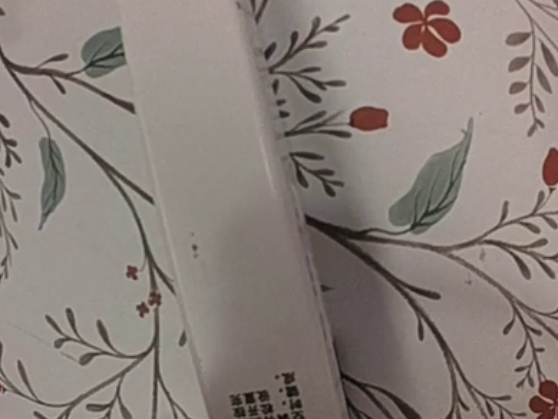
<question>Is the spot at (261, 273) nearer the camera than the spot at (112, 142), or is it the reverse?</question>
<answer>The spot at (261, 273).</answer>
<question>What distance separates the spot at (383, 352) from the camera?</question>
<answer>11.8 cm.</answer>
<question>In terms of depth, which comes first from the camera: the spot at (228, 251) or the spot at (337, 234)?</question>
<answer>The spot at (228, 251).</answer>
<question>From the camera, how far is the spot at (385, 306)?</question>
<answer>11.9 cm.</answer>
